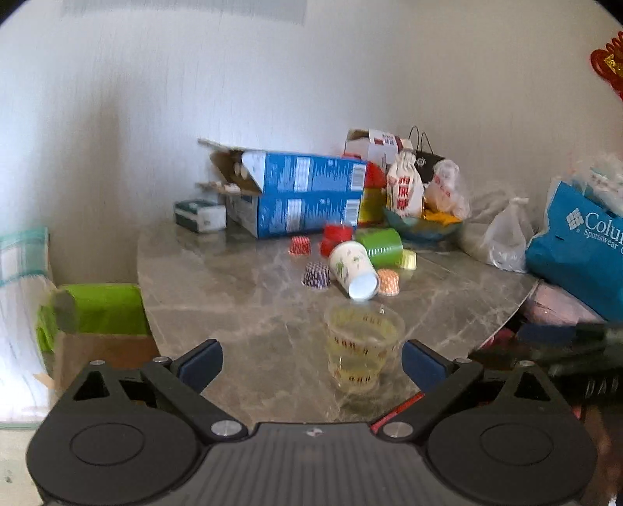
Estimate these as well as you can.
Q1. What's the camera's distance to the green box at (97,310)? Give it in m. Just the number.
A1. 0.383

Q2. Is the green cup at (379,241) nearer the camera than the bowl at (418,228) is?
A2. Yes

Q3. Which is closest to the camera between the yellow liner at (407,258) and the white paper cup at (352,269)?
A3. white paper cup

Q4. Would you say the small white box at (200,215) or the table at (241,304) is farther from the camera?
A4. small white box

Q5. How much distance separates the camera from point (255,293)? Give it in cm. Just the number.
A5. 44.0

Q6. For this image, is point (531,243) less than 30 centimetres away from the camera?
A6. No

